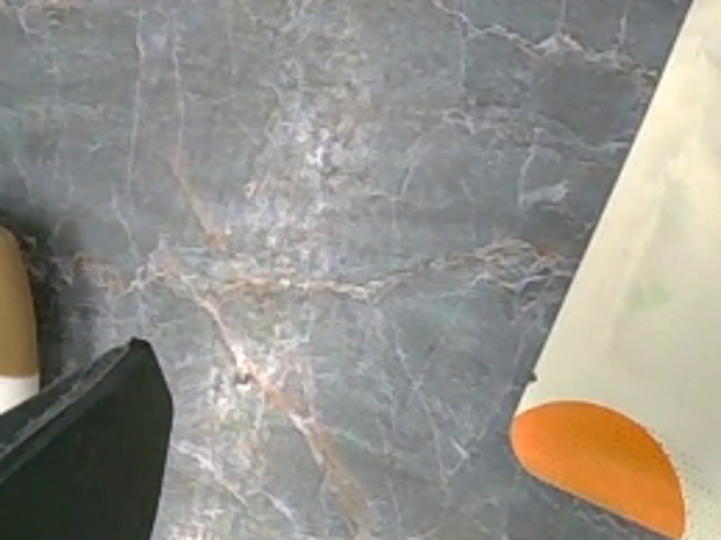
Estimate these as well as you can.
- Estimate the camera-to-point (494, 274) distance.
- 22.3 cm
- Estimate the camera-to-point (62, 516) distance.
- 11.6 cm
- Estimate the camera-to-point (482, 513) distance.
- 22.7 cm
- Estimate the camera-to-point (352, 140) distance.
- 23.0 cm
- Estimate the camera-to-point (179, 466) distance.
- 24.5 cm
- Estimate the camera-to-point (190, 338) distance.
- 24.2 cm
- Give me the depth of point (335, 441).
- 23.5 cm
